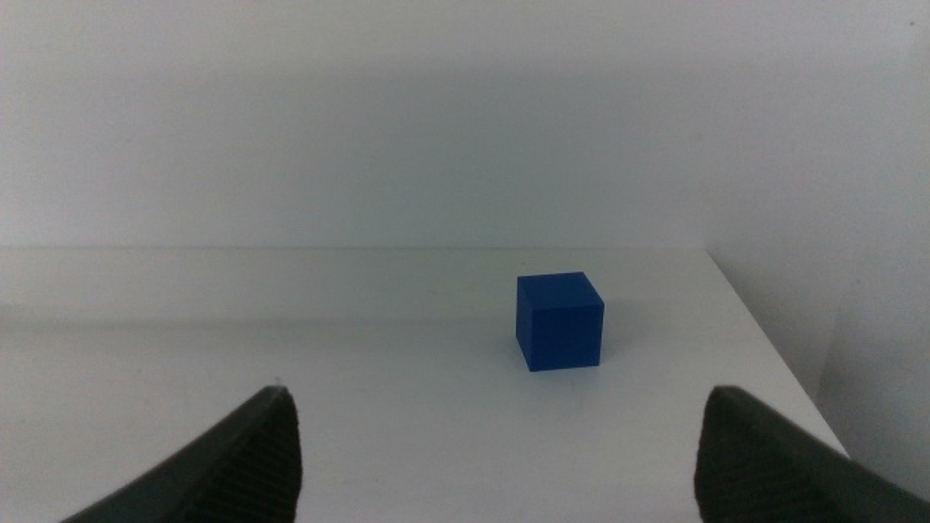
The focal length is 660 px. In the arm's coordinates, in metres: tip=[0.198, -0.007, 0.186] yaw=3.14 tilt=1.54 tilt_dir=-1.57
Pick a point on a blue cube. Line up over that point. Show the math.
Blue cube: pixel (560, 304)
Going straight down, the gripper lands: below the picture
Offset right in the picture ≈ 0.056 m
Offset up in the picture ≈ 0.300 m
Picture right, in the arm's axes = (cos(yaw), sin(yaw)) = (cos(3.14), sin(3.14)) = (-1.000, 0.002)
Picture up, in the arm's axes = (-sin(yaw), cos(yaw)) = (-0.002, -1.000)
Move = offset right × picture right + offset up × picture up = 0.056 × (-1.000, 0.002) + 0.300 × (-0.002, -1.000) = (-0.057, -0.300) m
Goal = tip + move = (0.198, -0.007) + (-0.057, -0.300) = (0.141, -0.307) m
Length of the move = √((-0.057)² + (-0.300)²) = 0.305 m
Lined up to begin with (within 0.02 m)? 0.305 ≥ 0.02, so no
